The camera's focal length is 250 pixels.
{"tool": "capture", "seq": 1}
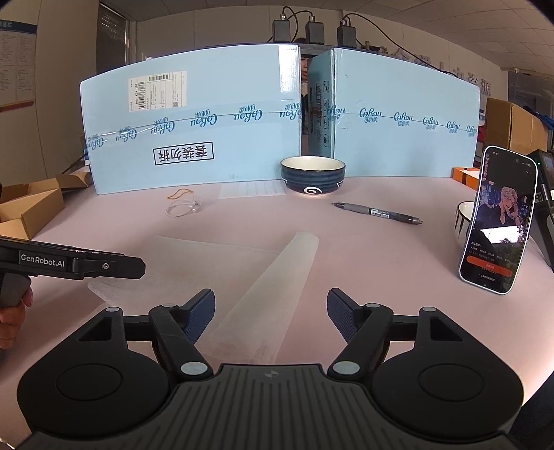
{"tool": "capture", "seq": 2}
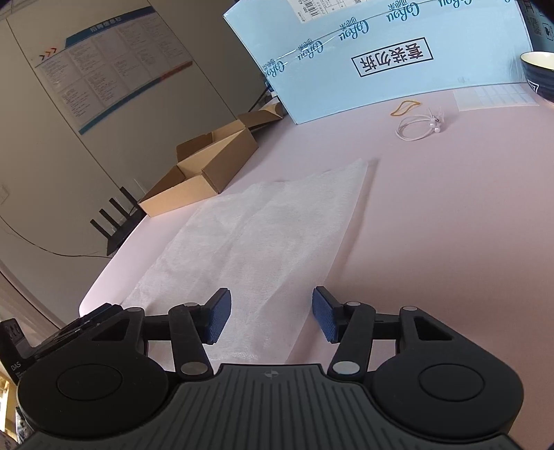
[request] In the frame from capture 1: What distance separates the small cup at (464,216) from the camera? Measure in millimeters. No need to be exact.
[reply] 241 millimetres.
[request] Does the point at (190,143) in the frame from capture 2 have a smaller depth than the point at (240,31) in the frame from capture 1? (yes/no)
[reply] Yes.
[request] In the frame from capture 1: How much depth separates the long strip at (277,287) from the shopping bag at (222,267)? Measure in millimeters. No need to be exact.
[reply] 39 millimetres.
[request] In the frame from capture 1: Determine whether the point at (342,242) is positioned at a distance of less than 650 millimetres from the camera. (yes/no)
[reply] Yes.
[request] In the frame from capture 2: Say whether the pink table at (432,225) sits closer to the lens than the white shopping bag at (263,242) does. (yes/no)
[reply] Yes.
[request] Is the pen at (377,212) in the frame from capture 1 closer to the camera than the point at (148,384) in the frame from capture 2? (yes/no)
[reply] No.
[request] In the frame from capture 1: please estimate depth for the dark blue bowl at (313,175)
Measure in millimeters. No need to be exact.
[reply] 400 millimetres.
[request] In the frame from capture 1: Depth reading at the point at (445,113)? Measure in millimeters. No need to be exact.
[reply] 489 millimetres.
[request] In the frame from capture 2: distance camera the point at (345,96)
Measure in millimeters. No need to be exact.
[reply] 393 millimetres.
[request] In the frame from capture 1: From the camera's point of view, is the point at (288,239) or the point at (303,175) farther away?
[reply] The point at (303,175).
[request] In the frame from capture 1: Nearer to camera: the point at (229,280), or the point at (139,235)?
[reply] The point at (229,280).
